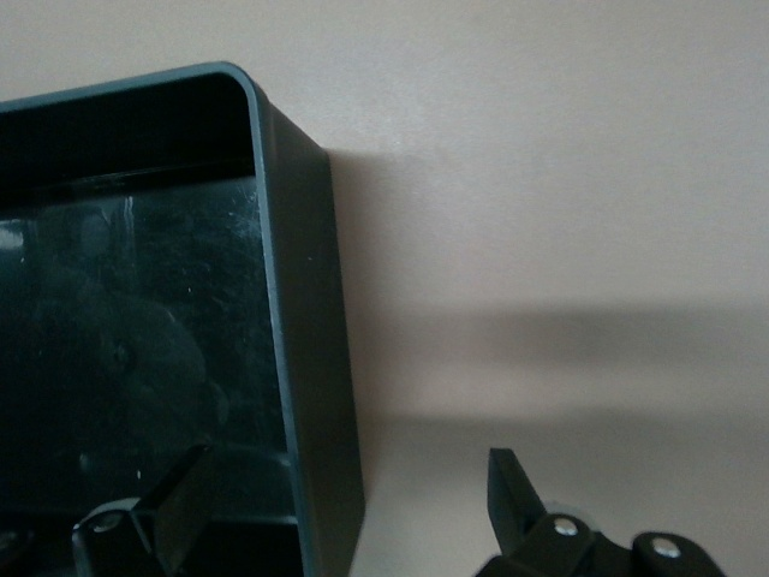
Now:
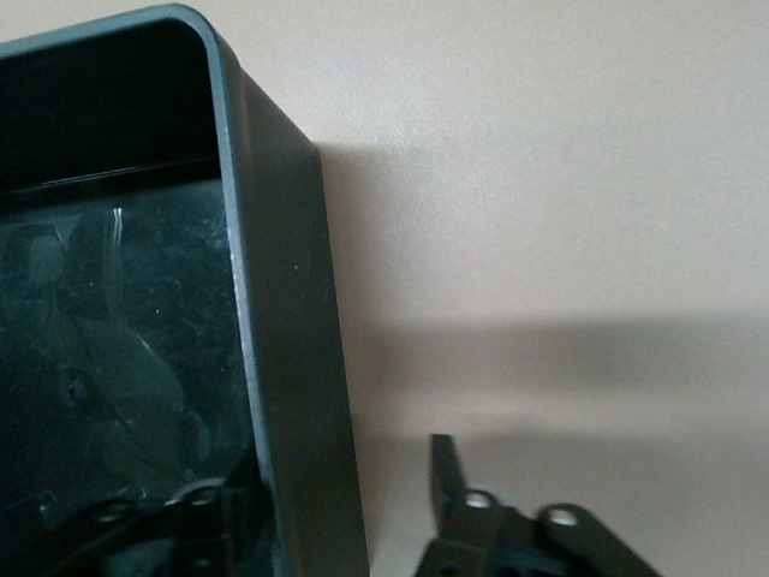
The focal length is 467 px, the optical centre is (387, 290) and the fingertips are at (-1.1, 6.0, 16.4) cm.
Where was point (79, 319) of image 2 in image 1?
[122, 294]
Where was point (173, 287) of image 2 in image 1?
[203, 269]
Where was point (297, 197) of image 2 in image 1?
[312, 201]
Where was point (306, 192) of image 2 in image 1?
[319, 195]
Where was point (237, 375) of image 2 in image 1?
[256, 345]
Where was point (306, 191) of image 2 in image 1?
[319, 194]
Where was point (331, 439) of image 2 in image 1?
[339, 415]
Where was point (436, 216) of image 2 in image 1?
[427, 215]
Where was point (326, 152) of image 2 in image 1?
[335, 157]
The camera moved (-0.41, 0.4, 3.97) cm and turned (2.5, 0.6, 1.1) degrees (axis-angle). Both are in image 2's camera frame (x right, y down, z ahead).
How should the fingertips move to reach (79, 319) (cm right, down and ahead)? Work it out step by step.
Same point in image 1: (122, 294)
Lens distortion: small
Corrected for the turn = (122, 294) rotated by (-2.5, -0.6, -1.1) degrees = (115, 320)
Disparity in x = 115 - 79 = 36 px
Pixels from centre = 115 - 387 = -272 px
Depth = (focal length * move right - pixels from centre * move ahead) / disparity = (467 * (-0.41) - (-272) * 3.97) / 36 = (-191.47 - (-1079.84)) / 36 = 888.37 / 36 = 24.7 cm
Right of the camera ≈ -16.5 cm
Down from the camera ≈ 1.5 cm
From the fingertips = (right, down, depth) - fingertips = (-16.5, 1.5, 24.7) - (-1.1, 6.0, 16.4) = (-15.4, -4.5, 8.3) cm
Would the fingertips close on that exact spot? no
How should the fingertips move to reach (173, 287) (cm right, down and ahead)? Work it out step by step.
Same point in image 1: (203, 269)
Lens distortion: small
Corrected for the turn = (203, 269) rotated by (-2.5, -0.6, -1.1) degrees = (197, 293)
Disparity in x = 197 - 173 = 24 px
Pixels from centre = 197 - 387 = -190 px
Depth = (focal length * move right - pixels from centre * move ahead) / disparity = (467 * (-0.41) - (-190) * 3.97) / 24 = (-191.47 - (-754.3)) / 24 = 562.83 / 24 = 23.5 cm
Right of the camera = (x - centre x) * depth / focal length = (173 - 387) * 23.5 / 467 = -10.8 cm
Down from the camera = (y - centre y) * depth / focal length = (287 - 290) * 23.5 / 467 = -0.2 cm
From the fingertips = (right, down, depth) - fingertips = (-10.8, -0.2, 23.5) - (-1.1, 6.0, 16.4) = (-9.7, -6.2, 7.1) cm
Would the fingertips close on that exact spot? no
